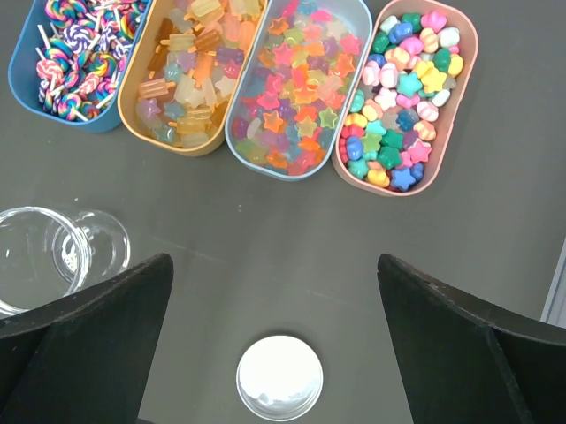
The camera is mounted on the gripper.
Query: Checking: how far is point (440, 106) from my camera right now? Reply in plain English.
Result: Point (440, 106) appears at a camera distance of 35.9 centimeters.
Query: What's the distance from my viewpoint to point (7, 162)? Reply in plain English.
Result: The image puts point (7, 162) at a depth of 35.5 centimeters.
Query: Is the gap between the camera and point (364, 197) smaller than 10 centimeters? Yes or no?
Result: no
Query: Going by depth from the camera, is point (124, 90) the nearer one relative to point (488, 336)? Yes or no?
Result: no
